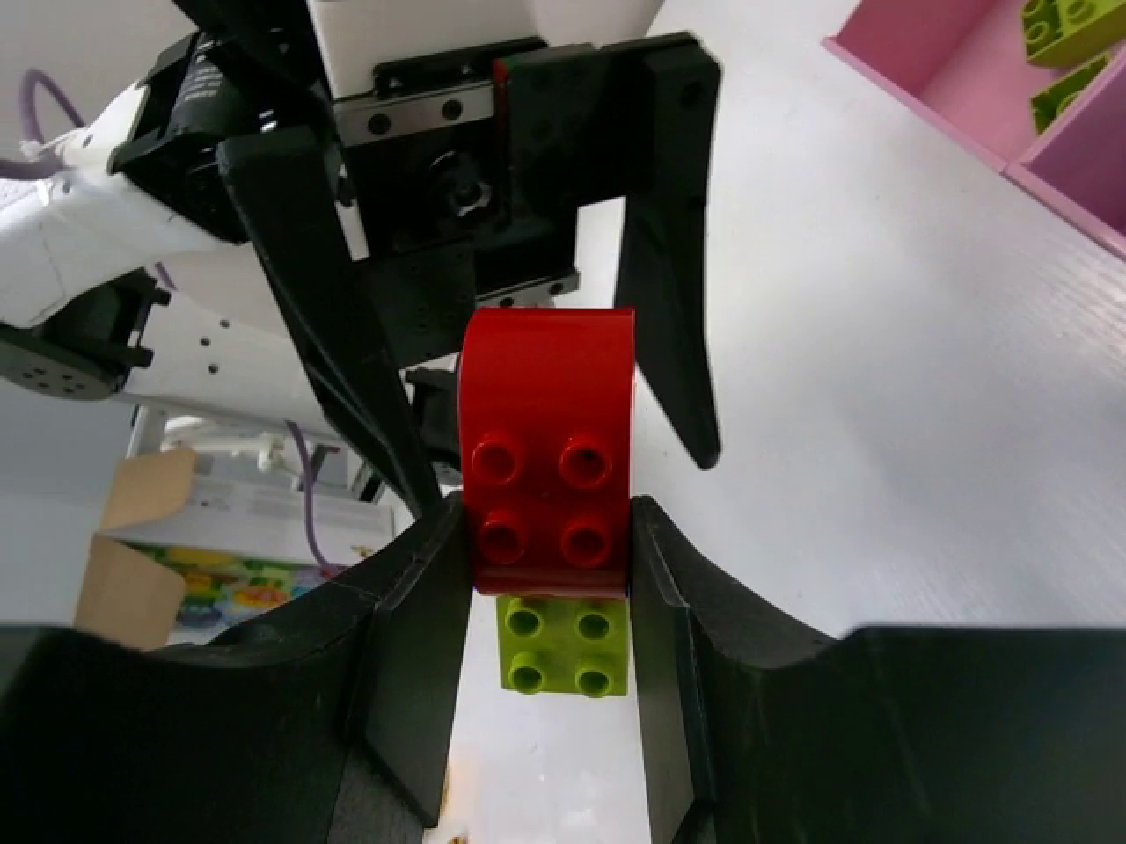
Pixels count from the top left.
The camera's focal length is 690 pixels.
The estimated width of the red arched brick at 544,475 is 31 millimeters.
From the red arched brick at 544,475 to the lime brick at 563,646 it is 53 millimeters.
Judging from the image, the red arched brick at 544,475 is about 55 millimeters long.
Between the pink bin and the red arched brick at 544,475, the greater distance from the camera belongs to the pink bin.
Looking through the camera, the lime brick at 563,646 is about 158 millimeters away.
